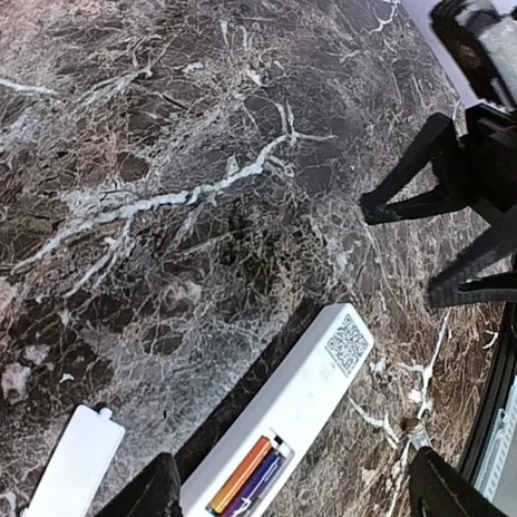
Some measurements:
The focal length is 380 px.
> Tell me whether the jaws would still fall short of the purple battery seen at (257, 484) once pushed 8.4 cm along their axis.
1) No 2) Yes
1)
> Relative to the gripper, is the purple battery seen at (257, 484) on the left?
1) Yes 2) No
1)
